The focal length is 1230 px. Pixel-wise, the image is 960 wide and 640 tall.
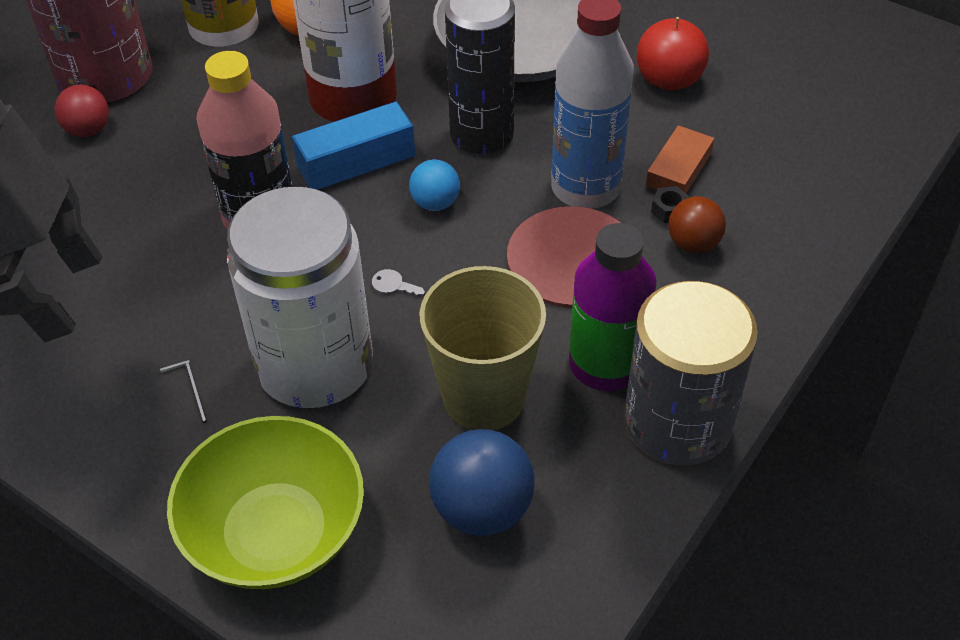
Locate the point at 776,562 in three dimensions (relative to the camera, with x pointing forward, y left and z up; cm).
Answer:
(154.3, -37.1, -30.3)

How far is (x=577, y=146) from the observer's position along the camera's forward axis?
36.50 inches

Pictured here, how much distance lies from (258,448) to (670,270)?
33.8cm

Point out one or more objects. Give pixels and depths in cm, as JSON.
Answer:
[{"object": "ball", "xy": [81, 110], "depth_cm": 100.4}, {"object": "jar", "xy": [301, 295], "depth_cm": 76.1}]

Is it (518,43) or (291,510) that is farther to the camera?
(518,43)

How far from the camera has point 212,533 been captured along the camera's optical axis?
30.95 inches

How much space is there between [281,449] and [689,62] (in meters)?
0.477

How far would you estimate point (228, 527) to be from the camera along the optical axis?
79.4 centimetres

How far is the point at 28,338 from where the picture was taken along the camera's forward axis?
0.900 meters

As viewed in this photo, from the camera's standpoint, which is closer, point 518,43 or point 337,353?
point 337,353

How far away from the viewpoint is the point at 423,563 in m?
0.781

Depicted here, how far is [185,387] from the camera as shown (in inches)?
34.28

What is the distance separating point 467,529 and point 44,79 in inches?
23.63

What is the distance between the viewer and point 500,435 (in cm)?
77.2

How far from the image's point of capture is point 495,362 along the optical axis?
76.5 centimetres

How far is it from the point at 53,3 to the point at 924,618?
1.187m

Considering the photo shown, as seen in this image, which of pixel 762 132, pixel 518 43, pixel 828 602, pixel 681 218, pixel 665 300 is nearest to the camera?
pixel 665 300

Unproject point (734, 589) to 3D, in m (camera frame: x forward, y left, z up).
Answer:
(1.520, -0.314, -0.332)
